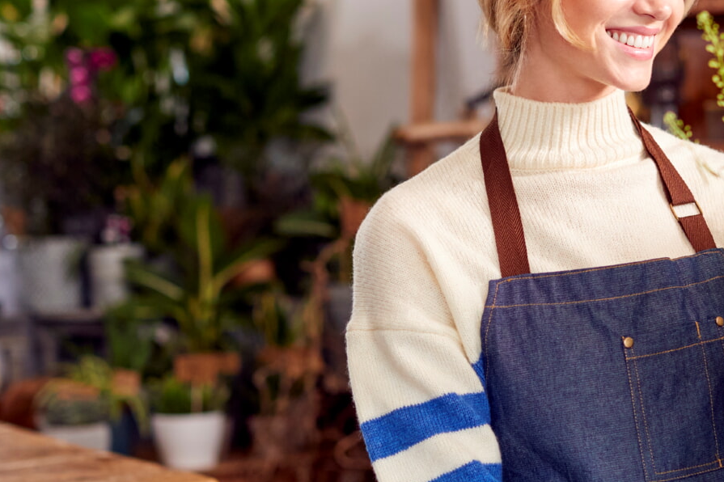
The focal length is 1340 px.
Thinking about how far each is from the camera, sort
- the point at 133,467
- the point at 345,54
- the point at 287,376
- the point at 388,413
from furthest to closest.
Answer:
the point at 345,54 > the point at 287,376 > the point at 133,467 > the point at 388,413

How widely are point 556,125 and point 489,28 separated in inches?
5.5

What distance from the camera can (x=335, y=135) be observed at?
14.6ft

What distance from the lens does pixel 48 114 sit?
4.32 meters

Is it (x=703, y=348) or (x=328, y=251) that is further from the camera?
(x=328, y=251)

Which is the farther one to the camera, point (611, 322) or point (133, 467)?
point (133, 467)

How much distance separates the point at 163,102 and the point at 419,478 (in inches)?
139

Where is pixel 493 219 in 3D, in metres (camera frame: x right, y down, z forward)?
(0.14, -0.02, 1.40)

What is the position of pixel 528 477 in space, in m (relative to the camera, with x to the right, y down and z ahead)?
(0.17, 0.24, 1.35)

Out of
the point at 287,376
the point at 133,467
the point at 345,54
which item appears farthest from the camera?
the point at 345,54

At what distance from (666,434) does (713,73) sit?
1.82 meters

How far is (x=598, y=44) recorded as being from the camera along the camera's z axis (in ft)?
4.36

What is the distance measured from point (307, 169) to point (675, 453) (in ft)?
10.4

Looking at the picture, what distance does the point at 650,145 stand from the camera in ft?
4.81

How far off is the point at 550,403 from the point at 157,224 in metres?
3.04

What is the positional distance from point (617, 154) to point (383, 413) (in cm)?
39

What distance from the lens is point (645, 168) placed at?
4.77 feet

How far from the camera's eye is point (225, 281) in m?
3.95

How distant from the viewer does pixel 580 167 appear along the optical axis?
1439 mm

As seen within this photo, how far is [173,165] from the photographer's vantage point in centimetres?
436

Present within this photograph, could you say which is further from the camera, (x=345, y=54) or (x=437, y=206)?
(x=345, y=54)

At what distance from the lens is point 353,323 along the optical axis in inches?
54.9

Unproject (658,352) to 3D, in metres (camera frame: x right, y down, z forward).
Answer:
(0.30, 0.11, 1.36)
